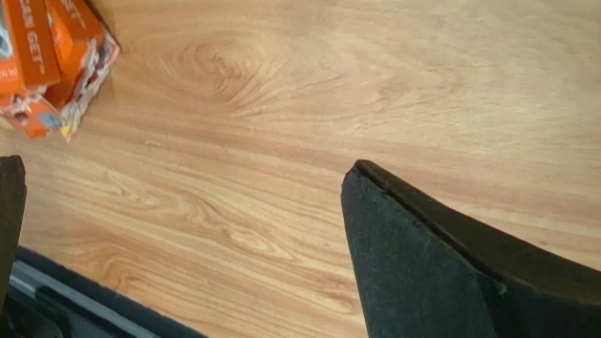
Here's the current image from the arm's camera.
Prompt: Tell which is farther away: point (531, 238) or point (93, 270).
Response: point (93, 270)

Prompt: distance camera point (141, 110)
[cm] Leave out the unit.
Response: 34

Prompt: How far is point (203, 248) to point (93, 270)? [cm] Leave out the unit.
Response: 13

